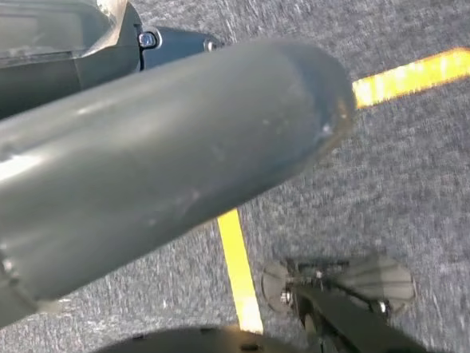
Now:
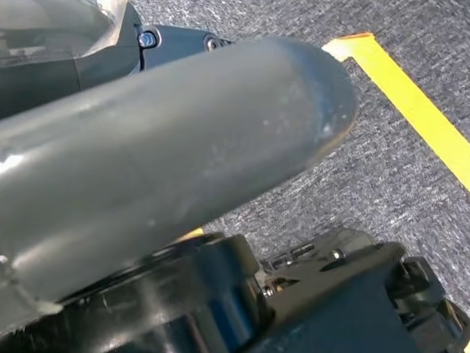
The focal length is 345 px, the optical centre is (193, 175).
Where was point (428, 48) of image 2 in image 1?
out of view
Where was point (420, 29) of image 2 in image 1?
out of view
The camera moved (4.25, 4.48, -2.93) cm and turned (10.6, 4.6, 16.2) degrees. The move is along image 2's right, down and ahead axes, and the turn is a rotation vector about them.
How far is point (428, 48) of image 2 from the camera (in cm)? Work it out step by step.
In image 1: out of view, so can't triangulate
Estimated depth ≈ 48.6 cm
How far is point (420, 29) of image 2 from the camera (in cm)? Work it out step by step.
In image 1: out of view, so can't triangulate
Estimated depth ≈ 49.3 cm
